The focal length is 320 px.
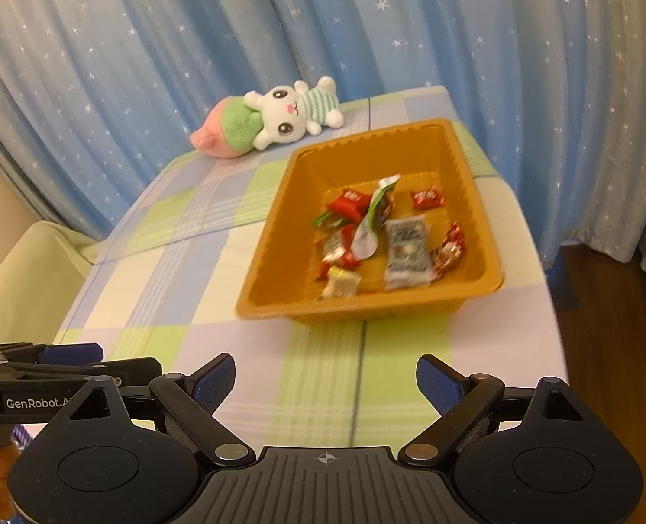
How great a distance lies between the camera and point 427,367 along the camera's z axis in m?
0.12

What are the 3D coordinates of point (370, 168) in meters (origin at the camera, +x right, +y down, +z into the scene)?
(0.064, -0.125, 0.420)

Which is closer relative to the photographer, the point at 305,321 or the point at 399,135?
the point at 305,321

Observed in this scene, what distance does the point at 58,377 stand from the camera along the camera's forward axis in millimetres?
111

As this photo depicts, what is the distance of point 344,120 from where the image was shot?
62.3 centimetres

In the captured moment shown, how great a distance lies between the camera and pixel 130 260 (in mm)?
555

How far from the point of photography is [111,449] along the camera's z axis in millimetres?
47

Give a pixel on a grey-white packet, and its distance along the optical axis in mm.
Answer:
(406, 252), 299 mm

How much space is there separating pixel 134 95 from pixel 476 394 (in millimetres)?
1102

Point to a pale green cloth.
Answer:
(19,267)

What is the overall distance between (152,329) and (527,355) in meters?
0.44

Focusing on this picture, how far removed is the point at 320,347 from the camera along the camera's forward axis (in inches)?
11.42

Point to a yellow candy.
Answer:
(341, 282)

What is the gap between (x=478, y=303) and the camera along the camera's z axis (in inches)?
10.26

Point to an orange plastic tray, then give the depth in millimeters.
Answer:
(261, 294), 289 millimeters

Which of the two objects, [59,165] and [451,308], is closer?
[451,308]

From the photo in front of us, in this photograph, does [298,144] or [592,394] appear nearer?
[298,144]

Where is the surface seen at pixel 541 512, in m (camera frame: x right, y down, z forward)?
(0.036, 0.040, 0.031)

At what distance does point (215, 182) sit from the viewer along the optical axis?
2.070 feet

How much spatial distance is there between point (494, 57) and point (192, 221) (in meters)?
0.82

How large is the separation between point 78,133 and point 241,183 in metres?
0.95

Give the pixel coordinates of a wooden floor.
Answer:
[618,327]
